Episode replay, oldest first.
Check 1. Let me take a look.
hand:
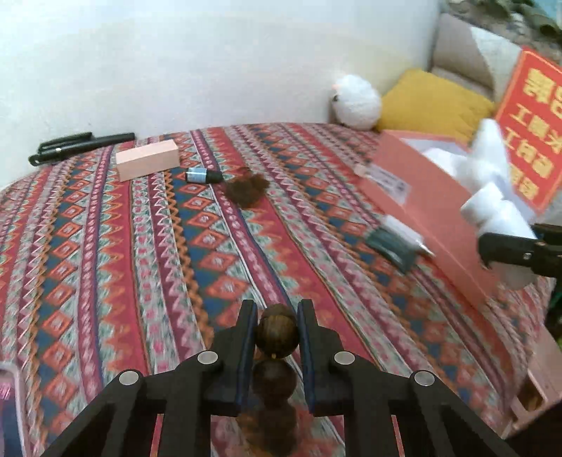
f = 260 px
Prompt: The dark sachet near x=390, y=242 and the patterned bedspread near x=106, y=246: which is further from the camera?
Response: Given the dark sachet near x=390, y=242 and the patterned bedspread near x=106, y=246, the farther one from the lens is the dark sachet.

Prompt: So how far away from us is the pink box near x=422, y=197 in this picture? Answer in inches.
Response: The pink box near x=422, y=197 has a depth from the camera of 14.1 in.

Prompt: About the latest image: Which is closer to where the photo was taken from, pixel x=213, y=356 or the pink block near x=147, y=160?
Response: Looking at pixel x=213, y=356 and the pink block near x=147, y=160, the camera sits closer to pixel x=213, y=356.

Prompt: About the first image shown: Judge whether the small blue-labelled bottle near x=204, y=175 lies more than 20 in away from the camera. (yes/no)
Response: No

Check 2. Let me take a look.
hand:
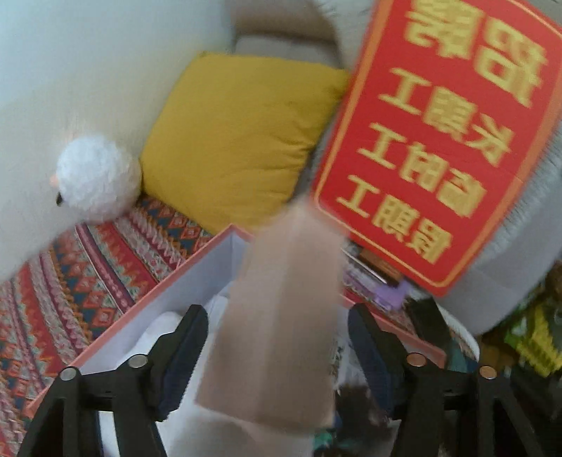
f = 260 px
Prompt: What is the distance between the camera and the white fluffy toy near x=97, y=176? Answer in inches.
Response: The white fluffy toy near x=97, y=176 has a depth from the camera of 14.6 in.

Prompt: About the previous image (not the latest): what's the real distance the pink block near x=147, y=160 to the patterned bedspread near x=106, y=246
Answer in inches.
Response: The real-world distance between the pink block near x=147, y=160 and the patterned bedspread near x=106, y=246 is approximately 7.1 in.

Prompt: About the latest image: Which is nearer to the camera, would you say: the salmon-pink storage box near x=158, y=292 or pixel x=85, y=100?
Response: Out of the salmon-pink storage box near x=158, y=292 and pixel x=85, y=100, closest to the camera is the salmon-pink storage box near x=158, y=292.

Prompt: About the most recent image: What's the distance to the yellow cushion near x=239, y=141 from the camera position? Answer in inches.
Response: Seen from the camera, the yellow cushion near x=239, y=141 lies at a depth of 16.0 in.

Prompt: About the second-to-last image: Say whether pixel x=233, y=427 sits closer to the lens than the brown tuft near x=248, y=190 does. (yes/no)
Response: Yes

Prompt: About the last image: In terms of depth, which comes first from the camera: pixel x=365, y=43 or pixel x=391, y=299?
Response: In the depth comparison of pixel x=365, y=43 and pixel x=391, y=299, the closer one is pixel x=365, y=43.

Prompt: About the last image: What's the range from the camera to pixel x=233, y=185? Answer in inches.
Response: From the lens, pixel x=233, y=185 is about 16.5 in away.

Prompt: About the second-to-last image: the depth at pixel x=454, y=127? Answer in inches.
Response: The z-distance from the camera to pixel x=454, y=127 is 24.8 in.

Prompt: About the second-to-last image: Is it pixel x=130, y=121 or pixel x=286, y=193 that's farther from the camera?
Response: Of the pair pixel x=130, y=121 and pixel x=286, y=193, the one farther out is pixel x=130, y=121.

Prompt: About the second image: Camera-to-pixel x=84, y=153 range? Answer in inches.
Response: Measured from the camera, pixel x=84, y=153 is 14.1 in away.

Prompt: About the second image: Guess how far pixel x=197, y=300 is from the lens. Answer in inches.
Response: Relative to the camera, pixel x=197, y=300 sits at a depth of 12.3 in.

